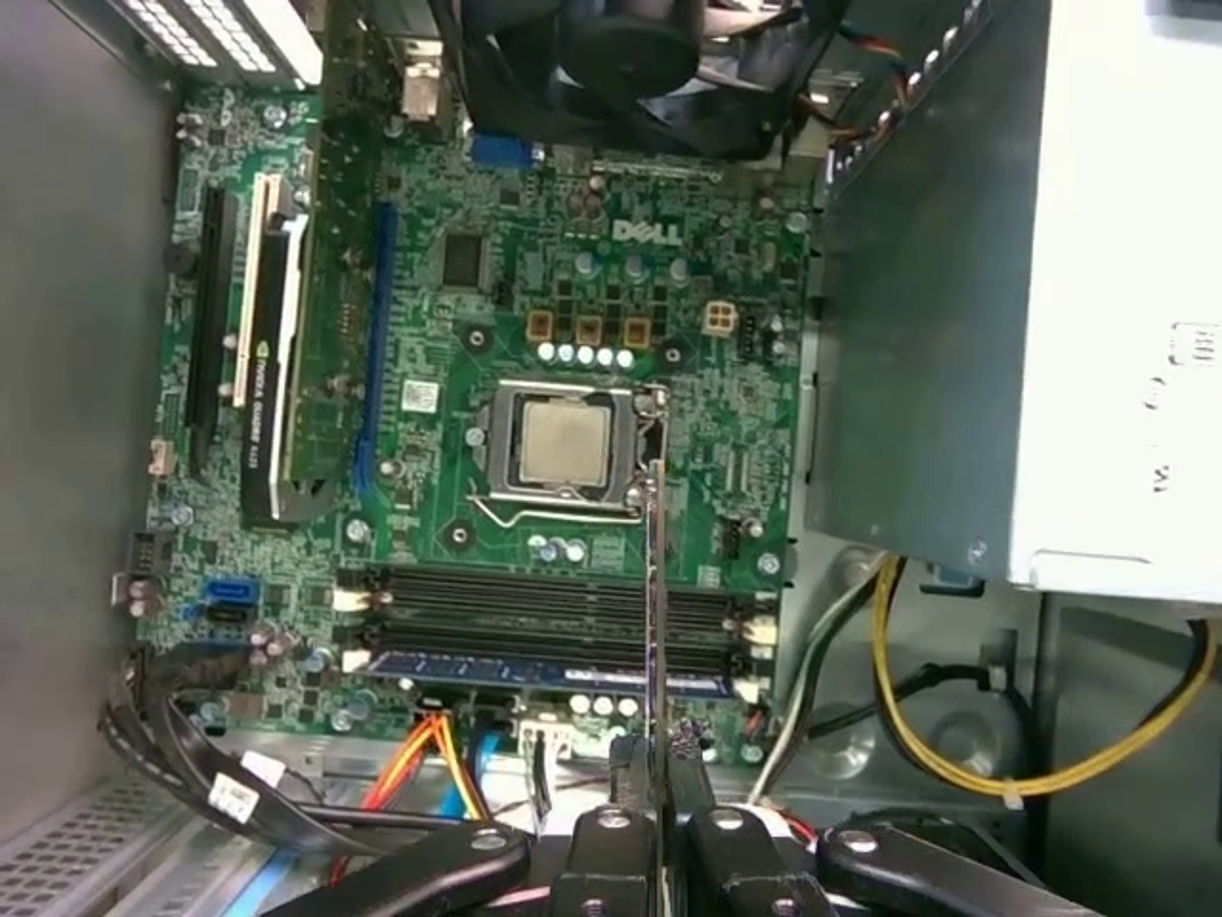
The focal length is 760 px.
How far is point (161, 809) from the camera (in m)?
0.258
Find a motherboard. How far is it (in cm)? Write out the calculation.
Pixel: (443, 333)
Opposite edges: (160, 360), (792, 446)
Size in the image = sqrt((792 - 160)**2 + (446 - 360)**2) = 638 px
True size ~ 24.3 cm
Depth = focal length * true size / size in the image = 760 * 24.3 / 638 = 28.9 cm
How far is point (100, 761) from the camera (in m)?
0.271
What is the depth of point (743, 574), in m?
0.290
